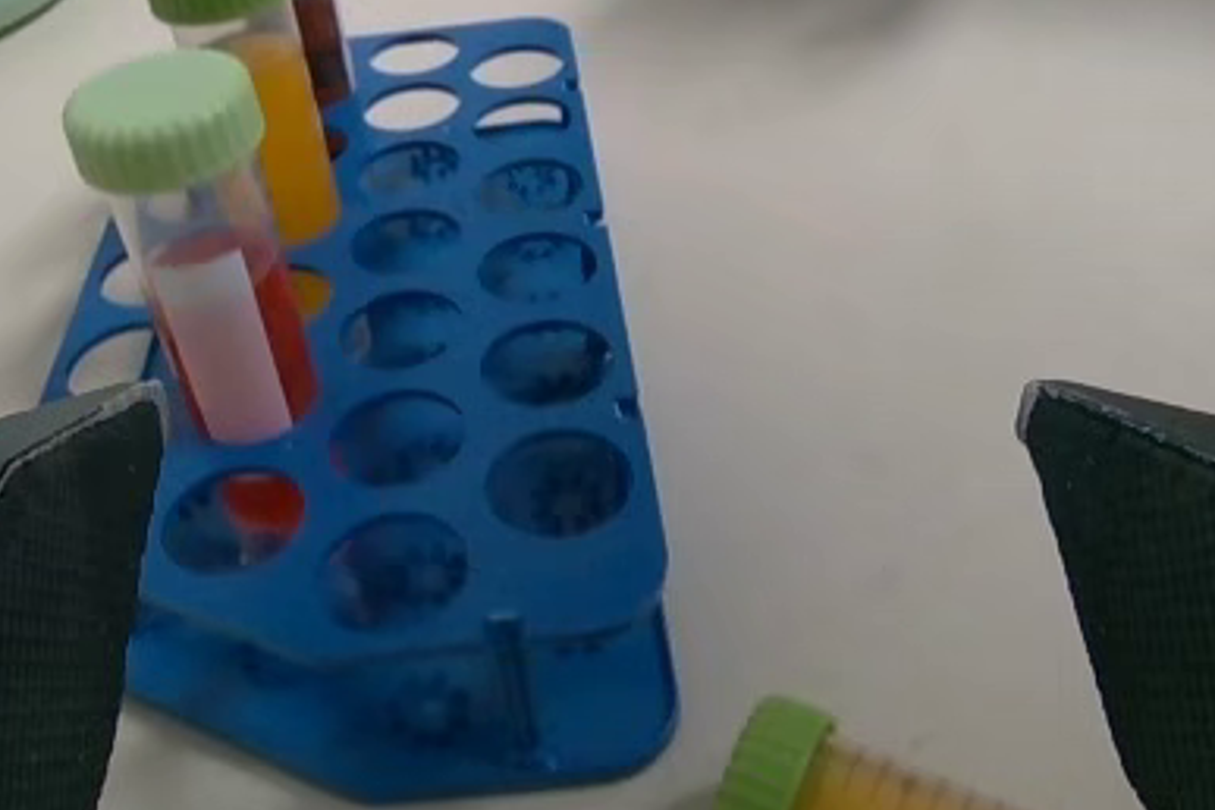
(1) Before I do anything, I need to know how wide the pale green cap near (161, 124) is. Measure in cm.
Solution: Somewhere near 3.2 centimeters.
(2) What distance separates the pale green cap near (161, 124) from the camera (cm)?
Solution: Roughly 20.9 centimeters.
